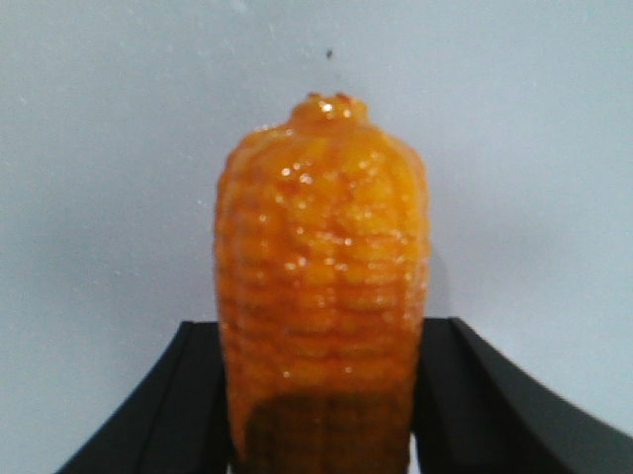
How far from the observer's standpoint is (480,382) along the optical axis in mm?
89

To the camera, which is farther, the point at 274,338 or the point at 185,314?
the point at 185,314

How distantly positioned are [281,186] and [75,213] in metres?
0.099

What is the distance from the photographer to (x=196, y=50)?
14.5cm

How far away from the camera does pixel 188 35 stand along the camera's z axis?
5.67 inches

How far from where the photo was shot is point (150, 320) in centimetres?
15.4

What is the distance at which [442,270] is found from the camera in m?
0.148

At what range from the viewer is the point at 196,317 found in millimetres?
154

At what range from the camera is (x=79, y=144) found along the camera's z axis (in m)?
0.149

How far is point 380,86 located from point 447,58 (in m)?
0.021

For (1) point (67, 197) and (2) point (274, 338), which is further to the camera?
(1) point (67, 197)

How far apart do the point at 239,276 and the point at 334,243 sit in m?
0.018

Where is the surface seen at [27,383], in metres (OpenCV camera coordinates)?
(-0.092, 0.051, 0.159)

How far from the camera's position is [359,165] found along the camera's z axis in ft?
0.266

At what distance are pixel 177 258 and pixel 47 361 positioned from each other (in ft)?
0.179

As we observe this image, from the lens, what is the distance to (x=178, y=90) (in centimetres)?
14.6

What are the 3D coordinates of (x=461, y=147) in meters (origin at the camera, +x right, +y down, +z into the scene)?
(0.044, -0.023, 0.144)

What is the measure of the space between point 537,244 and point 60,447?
0.540 feet

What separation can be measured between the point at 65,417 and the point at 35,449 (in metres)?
0.016

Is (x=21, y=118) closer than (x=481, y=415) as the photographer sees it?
No

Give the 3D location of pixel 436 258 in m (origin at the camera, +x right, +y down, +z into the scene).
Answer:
(0.037, 0.010, 0.148)
